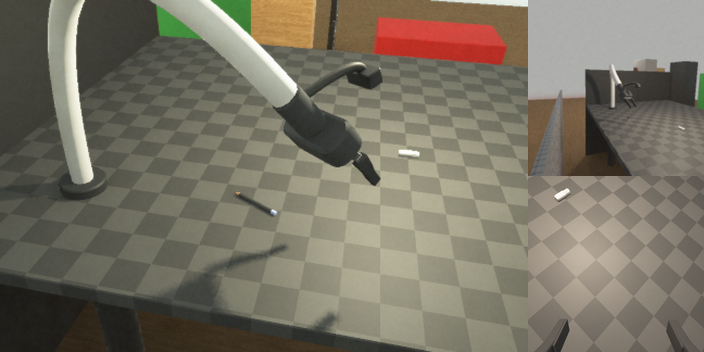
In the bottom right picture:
how far left right up down to get on the plug -> Aligning the claw with the plug in the gripper's own frame takes 6 in left and 6 in up.
What is the depth gap between the gripper fingertips and the plug, along the approach direction only? -> Depth-wise, along the approach, the plug lies in front of the fingers by 11 in.
